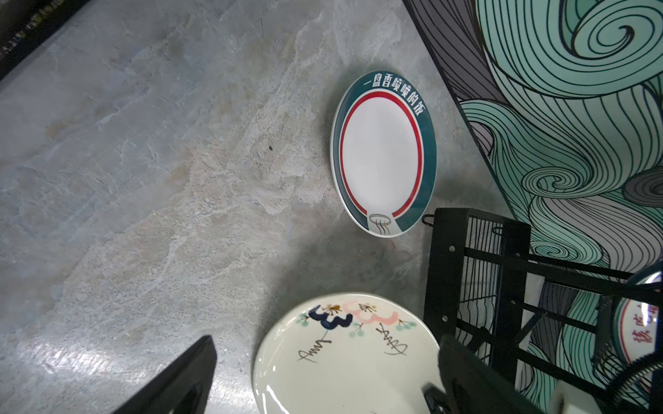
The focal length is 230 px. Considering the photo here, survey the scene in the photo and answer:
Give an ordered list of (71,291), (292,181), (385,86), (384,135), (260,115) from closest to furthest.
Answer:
(71,291), (260,115), (292,181), (385,86), (384,135)

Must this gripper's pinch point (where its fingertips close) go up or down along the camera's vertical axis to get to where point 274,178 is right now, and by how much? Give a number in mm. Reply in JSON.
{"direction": "up", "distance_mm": 83}

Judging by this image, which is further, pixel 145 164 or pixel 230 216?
pixel 230 216

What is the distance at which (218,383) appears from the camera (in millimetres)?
224

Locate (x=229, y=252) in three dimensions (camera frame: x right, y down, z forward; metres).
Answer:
(-0.094, 0.036, 0.223)

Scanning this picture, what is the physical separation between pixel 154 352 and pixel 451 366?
0.228 m

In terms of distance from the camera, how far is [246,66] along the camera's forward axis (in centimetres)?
22.3

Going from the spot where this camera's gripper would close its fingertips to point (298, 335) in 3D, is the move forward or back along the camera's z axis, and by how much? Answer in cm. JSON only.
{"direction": "forward", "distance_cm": 14.6}

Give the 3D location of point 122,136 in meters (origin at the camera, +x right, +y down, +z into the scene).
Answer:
(-0.156, -0.054, 0.177)

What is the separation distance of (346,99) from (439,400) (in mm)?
316

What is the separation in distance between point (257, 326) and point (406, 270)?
0.239 metres

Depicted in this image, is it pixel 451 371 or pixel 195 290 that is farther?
pixel 195 290

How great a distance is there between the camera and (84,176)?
0.167 meters

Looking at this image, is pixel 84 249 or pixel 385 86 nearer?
pixel 84 249

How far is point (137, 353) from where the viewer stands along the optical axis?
0.620 ft

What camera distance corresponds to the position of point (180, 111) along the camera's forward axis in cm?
19.6

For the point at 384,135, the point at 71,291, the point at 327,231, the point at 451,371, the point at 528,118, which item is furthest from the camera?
the point at 528,118

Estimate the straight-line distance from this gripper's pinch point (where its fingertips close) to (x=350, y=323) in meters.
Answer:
0.167

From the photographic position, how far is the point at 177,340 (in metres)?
0.204

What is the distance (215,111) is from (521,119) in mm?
522

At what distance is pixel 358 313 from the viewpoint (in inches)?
9.41

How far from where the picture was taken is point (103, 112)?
6.72 inches

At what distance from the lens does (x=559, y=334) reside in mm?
734

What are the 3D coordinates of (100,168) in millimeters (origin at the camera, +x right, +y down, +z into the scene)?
(-167, -30, 171)

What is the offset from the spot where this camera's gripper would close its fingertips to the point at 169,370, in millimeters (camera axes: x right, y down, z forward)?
(-49, -4, -23)

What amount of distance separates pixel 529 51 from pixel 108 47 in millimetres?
505
